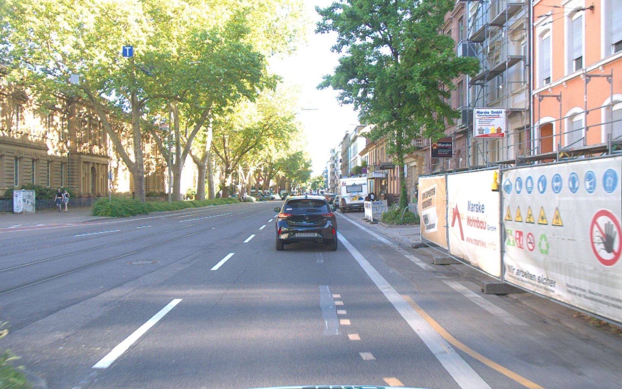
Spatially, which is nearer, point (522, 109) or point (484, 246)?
point (484, 246)

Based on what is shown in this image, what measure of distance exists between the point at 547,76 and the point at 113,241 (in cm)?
1685

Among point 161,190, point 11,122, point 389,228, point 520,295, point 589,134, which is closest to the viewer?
point 520,295

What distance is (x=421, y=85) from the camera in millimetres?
23207

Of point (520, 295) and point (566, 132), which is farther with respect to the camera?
point (566, 132)

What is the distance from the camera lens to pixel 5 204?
40880 millimetres

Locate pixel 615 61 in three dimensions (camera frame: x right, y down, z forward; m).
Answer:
(8.71, -3.61, 15.24)

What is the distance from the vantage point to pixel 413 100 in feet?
84.3

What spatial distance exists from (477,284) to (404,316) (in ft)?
10.4

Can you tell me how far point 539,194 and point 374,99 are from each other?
18836 millimetres

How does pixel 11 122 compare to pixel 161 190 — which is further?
pixel 161 190

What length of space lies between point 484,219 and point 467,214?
1.09m

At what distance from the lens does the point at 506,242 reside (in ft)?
28.1

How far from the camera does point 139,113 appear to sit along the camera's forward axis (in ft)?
162

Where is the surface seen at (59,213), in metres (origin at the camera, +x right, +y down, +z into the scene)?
(-19.04, 1.59, 38.74)

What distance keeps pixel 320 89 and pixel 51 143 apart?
32.2 m

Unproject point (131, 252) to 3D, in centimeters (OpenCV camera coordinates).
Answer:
(-491, 155, 1390)

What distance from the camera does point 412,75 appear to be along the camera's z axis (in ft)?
73.6

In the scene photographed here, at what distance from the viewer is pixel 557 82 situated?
18709 millimetres

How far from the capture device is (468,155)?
84.8 feet

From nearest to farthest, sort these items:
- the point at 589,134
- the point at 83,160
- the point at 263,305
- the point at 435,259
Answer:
the point at 263,305 → the point at 435,259 → the point at 589,134 → the point at 83,160

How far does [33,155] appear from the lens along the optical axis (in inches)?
1759

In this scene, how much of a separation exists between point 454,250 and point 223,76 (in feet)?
83.2
